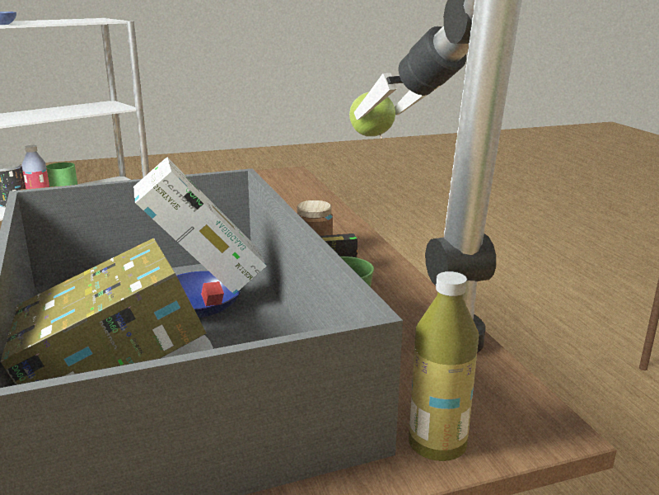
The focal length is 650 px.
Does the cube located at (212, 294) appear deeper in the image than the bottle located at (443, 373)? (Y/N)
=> Y
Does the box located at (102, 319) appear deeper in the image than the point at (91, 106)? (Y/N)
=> N
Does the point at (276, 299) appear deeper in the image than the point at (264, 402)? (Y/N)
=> Y
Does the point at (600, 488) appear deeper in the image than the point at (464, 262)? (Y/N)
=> Y
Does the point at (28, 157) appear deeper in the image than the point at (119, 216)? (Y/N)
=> Y
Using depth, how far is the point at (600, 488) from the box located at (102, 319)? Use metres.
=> 1.597
